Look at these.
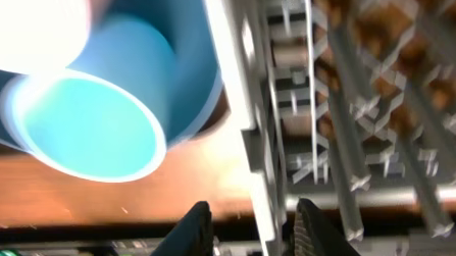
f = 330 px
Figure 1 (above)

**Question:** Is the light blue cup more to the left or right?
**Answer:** left

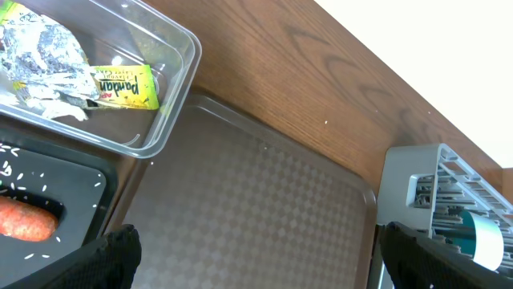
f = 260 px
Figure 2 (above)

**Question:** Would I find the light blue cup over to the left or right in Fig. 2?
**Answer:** right

